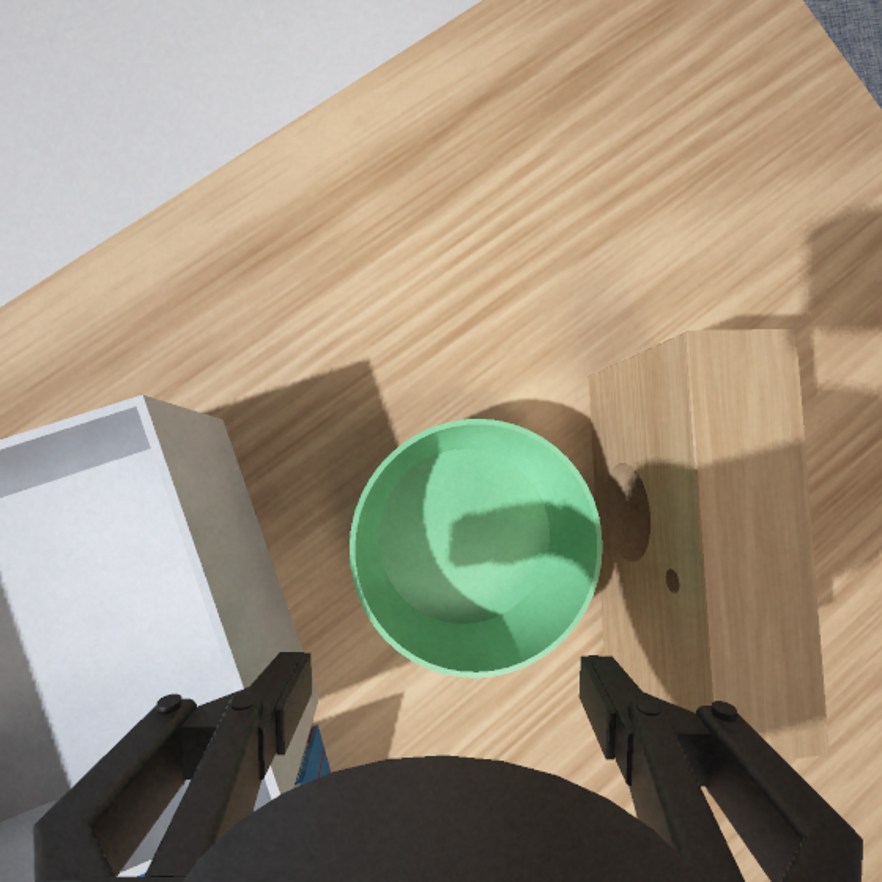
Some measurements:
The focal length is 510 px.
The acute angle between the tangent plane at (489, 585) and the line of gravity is 90 deg.
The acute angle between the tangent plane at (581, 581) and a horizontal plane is 85 deg.
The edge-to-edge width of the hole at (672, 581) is 0.7 cm.
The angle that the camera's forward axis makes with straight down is 7 deg.
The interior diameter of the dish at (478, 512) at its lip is 8.2 cm.
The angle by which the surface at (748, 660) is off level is 0 deg.
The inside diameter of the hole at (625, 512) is 3.5 cm.
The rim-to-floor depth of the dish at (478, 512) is 2.9 cm.
